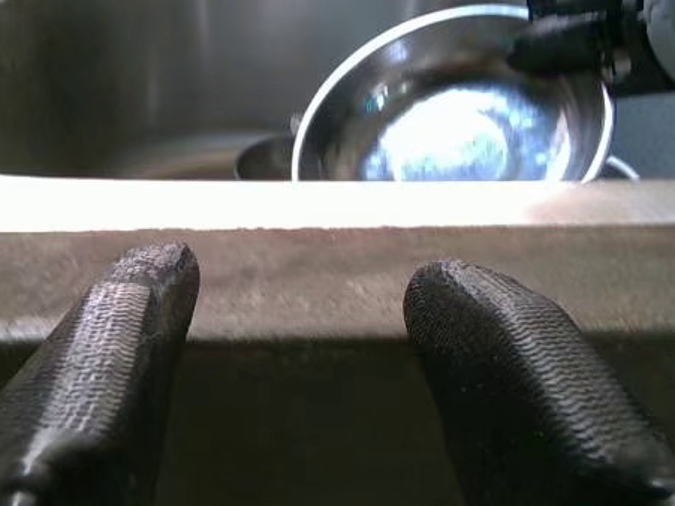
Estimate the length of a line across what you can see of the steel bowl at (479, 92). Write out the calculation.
True size ≈ 13.7 cm
Edge pixels: (316, 92), (606, 92)
Apparent size = 606 - 316 = 290 px
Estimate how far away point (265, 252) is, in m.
0.137
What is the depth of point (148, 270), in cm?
8.6
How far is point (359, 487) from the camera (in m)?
0.140
